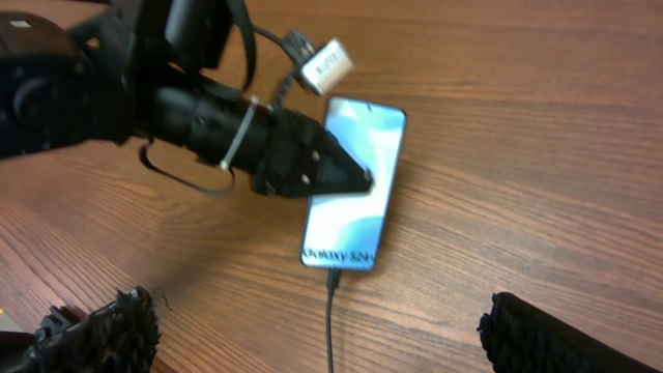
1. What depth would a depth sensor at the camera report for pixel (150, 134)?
24.5 cm
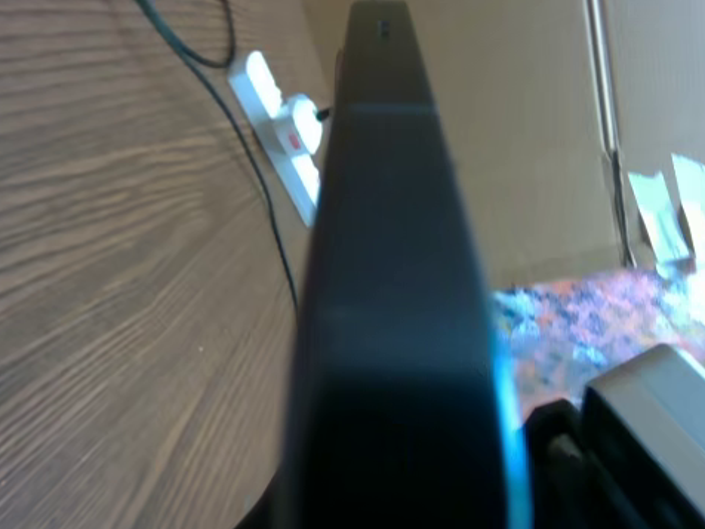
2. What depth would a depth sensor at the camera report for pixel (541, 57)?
77.1 cm
